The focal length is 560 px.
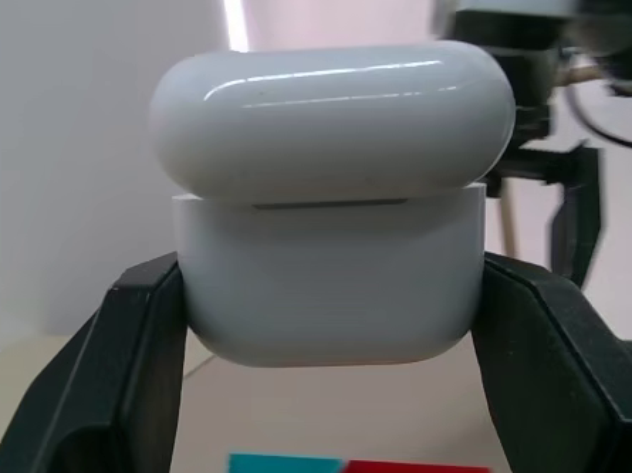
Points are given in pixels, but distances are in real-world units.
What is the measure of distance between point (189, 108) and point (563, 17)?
0.211 m

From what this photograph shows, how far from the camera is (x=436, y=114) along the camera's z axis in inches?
2.81

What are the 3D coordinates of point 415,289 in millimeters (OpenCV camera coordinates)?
(15, 8, 87)

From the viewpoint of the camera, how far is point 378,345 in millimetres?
88

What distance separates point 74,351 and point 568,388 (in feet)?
0.191

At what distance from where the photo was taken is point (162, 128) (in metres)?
0.072

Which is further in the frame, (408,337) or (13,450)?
(408,337)

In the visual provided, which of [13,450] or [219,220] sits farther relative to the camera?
[219,220]

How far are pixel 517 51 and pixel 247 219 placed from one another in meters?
0.204

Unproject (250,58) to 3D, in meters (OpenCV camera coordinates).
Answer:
(-0.009, -0.024, 0.075)

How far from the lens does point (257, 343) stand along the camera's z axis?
8.8cm

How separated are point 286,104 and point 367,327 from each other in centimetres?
3.7

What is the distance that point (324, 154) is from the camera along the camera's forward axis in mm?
73

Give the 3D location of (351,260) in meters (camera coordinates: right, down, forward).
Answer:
(0.005, 0.004, 0.085)

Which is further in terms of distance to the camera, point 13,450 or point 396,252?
point 396,252

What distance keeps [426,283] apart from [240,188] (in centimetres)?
3.2

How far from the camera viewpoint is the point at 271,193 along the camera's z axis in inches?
3.03

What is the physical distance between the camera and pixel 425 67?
7.2cm

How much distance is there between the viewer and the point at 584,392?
0.063 meters

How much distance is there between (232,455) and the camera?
320mm
